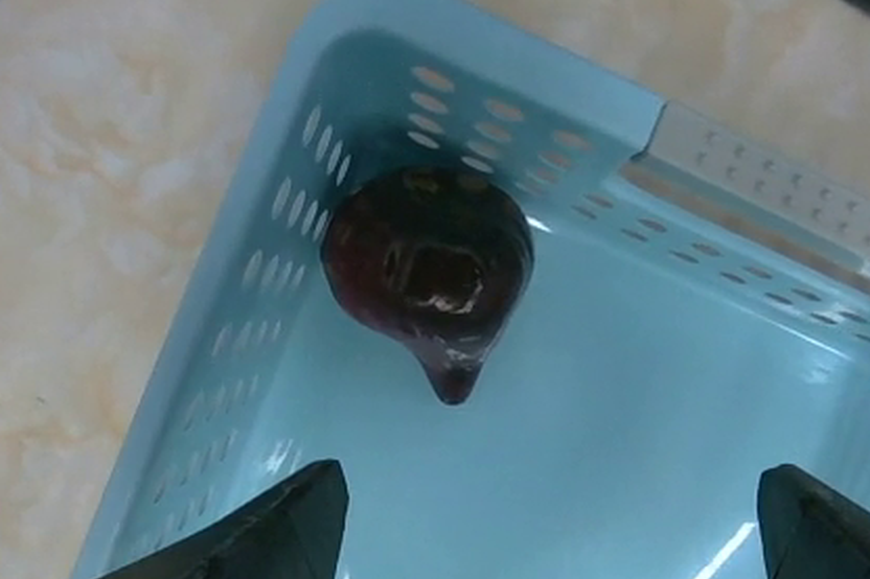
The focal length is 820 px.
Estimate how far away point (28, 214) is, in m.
0.210
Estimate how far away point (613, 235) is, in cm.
22.4
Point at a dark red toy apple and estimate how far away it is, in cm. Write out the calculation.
Position in the image: (427, 249)
Edges: (359, 190), (503, 324)
Size in pixels = √((503 − 359)² + (324 − 190)²) = 197 px
Physical size ≈ 4.5 cm
Distance = focal length × physical size / size in pixels = 820 × 4.5 / 197 = 18.7 cm
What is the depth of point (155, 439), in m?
0.145
